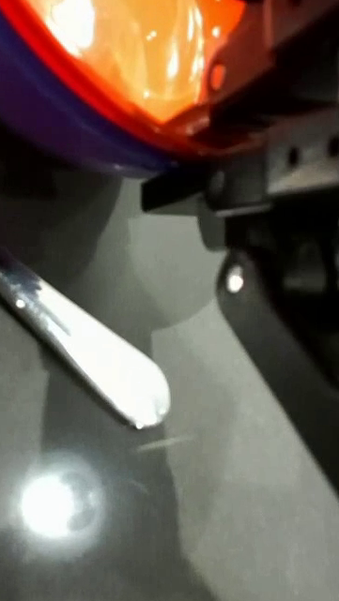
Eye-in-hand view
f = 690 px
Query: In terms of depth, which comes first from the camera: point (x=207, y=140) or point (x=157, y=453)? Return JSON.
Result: {"result": "point (x=207, y=140)"}
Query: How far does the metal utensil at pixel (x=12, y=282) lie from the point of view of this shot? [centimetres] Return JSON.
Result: {"result_cm": 16.5}
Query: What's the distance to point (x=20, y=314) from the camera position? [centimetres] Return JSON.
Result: {"result_cm": 16.7}
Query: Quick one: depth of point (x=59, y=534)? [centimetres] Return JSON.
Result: {"result_cm": 15.6}
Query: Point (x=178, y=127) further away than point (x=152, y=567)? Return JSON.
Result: {"result": false}
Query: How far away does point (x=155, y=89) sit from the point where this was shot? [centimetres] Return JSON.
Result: {"result_cm": 19.4}
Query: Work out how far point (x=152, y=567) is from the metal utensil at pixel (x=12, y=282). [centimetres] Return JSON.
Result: {"result_cm": 7.9}
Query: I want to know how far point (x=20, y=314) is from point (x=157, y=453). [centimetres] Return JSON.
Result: {"result_cm": 5.3}
